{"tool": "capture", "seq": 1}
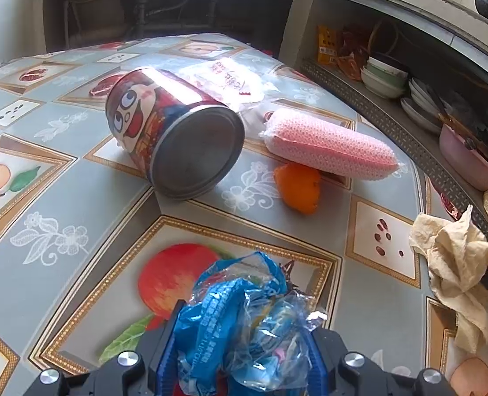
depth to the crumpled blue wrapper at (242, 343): 9 cm
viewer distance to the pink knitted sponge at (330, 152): 15 cm
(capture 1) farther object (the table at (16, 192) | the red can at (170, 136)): the table
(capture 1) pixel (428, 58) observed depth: 88 cm
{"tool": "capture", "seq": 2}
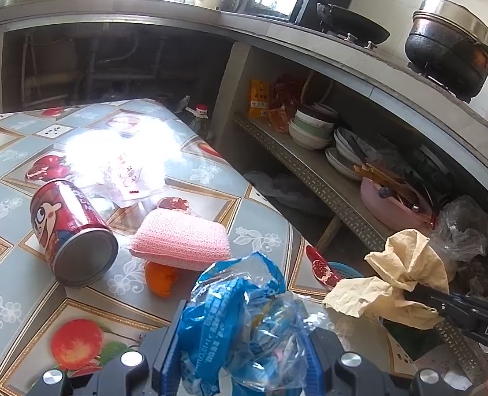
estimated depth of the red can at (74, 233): 17 cm
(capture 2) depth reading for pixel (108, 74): 117 cm
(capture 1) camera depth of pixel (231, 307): 9 cm
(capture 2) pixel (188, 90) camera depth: 148 cm
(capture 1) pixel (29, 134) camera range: 20 cm
